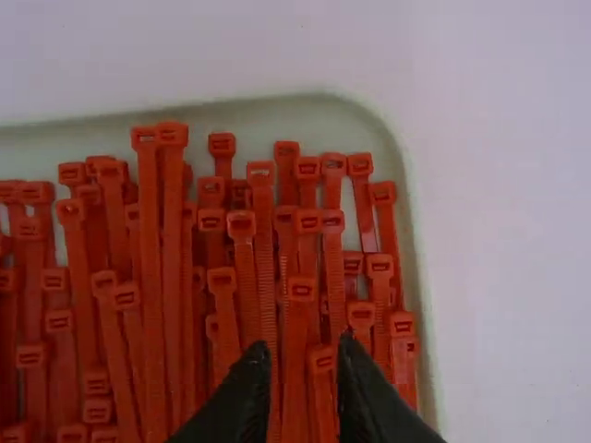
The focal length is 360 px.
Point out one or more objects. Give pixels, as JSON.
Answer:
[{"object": "red tie", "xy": [297, 305]}, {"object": "ties", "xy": [186, 259]}]

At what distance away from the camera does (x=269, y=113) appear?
0.436 feet

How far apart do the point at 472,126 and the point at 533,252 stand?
0.06 meters

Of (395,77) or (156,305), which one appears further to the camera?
(395,77)

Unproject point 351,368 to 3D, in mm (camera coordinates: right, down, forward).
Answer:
(10, 31, 78)

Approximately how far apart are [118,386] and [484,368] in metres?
0.13

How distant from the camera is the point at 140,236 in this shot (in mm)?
122

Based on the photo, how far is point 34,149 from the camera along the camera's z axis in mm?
129

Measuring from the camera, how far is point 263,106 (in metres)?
0.13

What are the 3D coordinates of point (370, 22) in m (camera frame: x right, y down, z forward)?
(0.027, -0.080, 0.142)

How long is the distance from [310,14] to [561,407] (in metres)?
0.18

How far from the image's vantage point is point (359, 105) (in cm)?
13.0

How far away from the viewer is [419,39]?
14.3 centimetres

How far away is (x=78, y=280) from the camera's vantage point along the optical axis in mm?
124

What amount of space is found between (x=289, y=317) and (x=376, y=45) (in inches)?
4.32

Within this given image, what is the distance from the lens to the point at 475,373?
13.7 centimetres
